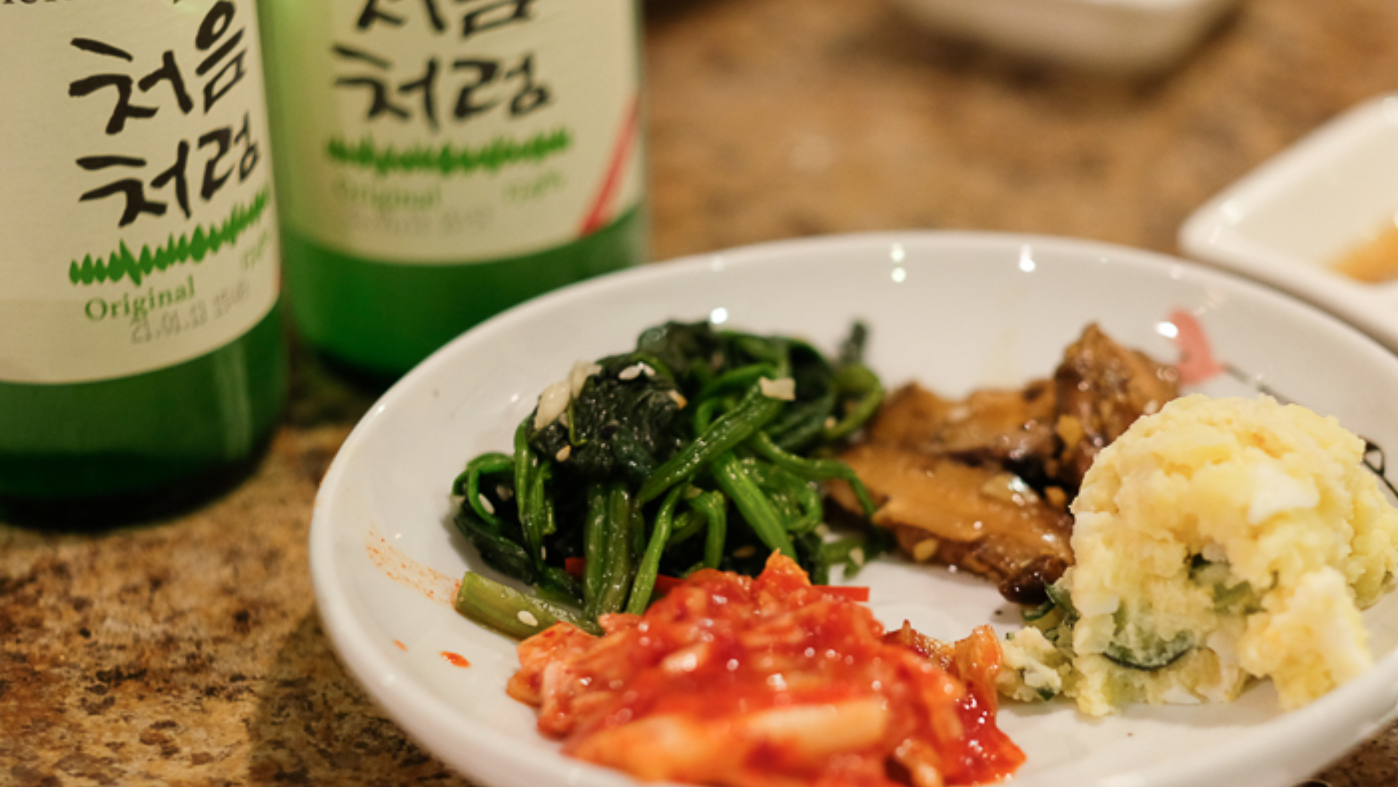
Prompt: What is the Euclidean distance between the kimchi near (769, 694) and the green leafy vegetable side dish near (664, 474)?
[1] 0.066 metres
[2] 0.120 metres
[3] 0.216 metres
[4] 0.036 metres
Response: 1

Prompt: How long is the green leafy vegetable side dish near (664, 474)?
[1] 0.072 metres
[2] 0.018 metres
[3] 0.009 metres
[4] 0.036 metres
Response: 1

